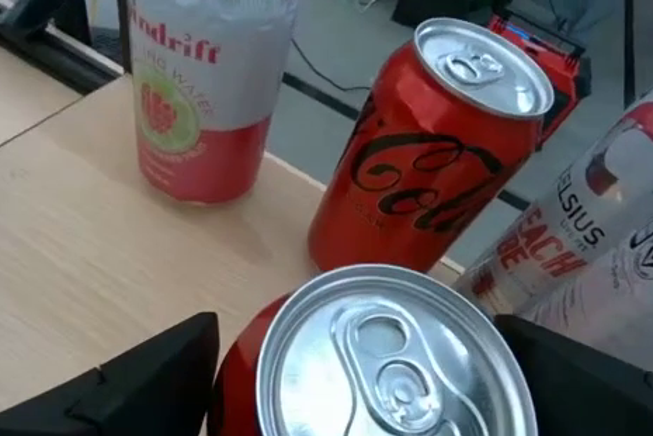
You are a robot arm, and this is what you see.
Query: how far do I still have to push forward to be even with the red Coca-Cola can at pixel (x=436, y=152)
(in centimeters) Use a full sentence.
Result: The red Coca-Cola can at pixel (x=436, y=152) lies ahead of the gripper tips, along the gripper axis, by 5.9 cm.
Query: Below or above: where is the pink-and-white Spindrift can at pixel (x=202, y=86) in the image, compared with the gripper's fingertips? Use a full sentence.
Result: The pink-and-white Spindrift can at pixel (x=202, y=86) appears above the gripper's fingertips in the image.
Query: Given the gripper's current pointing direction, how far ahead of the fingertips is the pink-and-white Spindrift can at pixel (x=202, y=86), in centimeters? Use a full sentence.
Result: The gripper's remaining advance to be level with the pink-and-white Spindrift can at pixel (x=202, y=86) is 9.2 cm.
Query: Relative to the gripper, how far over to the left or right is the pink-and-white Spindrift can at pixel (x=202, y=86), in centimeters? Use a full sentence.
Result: The horizontal offset in the image from the tool tip to the pink-and-white Spindrift can at pixel (x=202, y=86) is 5.4 cm left.
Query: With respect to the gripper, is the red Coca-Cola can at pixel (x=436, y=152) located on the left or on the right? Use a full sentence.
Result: The red Coca-Cola can at pixel (x=436, y=152) lies to the gripper's right.
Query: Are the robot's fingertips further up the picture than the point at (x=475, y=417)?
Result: Yes.
